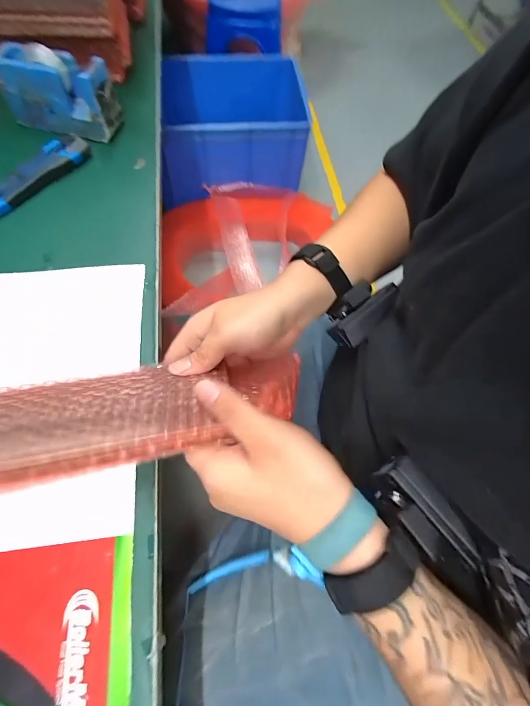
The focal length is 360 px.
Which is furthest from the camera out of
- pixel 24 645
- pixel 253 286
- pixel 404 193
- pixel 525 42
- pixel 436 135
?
pixel 253 286

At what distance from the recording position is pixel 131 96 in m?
0.485

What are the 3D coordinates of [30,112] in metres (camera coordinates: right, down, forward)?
(-0.297, -0.306, 0.422)

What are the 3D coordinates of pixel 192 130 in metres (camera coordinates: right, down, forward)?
(-0.214, -0.656, 1.005)

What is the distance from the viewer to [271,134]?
3.454 feet

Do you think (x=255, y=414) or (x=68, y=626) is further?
(x=68, y=626)

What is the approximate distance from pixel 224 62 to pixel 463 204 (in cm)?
140.2

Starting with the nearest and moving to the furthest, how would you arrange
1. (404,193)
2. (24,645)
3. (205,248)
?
1. (24,645)
2. (404,193)
3. (205,248)

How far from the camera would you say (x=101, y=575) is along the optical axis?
0.259 metres

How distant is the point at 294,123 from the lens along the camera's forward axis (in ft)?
3.452

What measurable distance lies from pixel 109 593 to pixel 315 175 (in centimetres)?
127.4

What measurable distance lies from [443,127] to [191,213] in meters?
1.052

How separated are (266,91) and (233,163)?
1.630 ft

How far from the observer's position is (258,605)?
396 mm

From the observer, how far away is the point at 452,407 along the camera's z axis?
21.0cm

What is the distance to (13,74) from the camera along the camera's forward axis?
15.36 inches

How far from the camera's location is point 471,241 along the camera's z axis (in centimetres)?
20.6

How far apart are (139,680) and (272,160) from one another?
1.234m

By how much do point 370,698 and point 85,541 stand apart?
12.39 inches

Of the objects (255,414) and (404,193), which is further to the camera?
(404,193)

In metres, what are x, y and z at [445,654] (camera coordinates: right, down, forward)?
(0.099, 0.166, 0.212)

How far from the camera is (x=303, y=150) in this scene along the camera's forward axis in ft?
3.683

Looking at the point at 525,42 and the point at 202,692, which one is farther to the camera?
the point at 202,692
